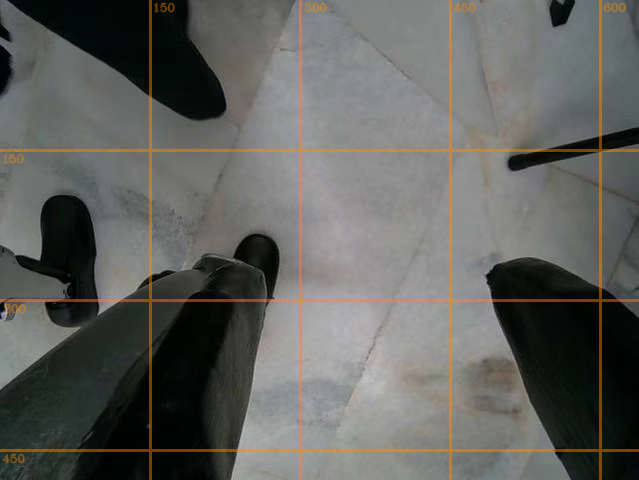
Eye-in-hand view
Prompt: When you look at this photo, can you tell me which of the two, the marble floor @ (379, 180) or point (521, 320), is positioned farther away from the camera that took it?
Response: The marble floor @ (379, 180) sits farther back.

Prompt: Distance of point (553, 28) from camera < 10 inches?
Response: no

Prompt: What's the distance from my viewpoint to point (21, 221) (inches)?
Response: 21.8 inches, roughly.

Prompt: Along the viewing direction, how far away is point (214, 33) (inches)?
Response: The camera is 21.4 inches from point (214, 33).

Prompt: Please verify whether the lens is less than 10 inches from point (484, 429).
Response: no

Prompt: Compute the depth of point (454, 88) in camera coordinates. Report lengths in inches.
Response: Close to 22.6 inches.

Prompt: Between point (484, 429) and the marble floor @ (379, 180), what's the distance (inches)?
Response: Approximately 17.4 inches.

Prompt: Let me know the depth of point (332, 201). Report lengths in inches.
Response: 22.9 inches from the camera.

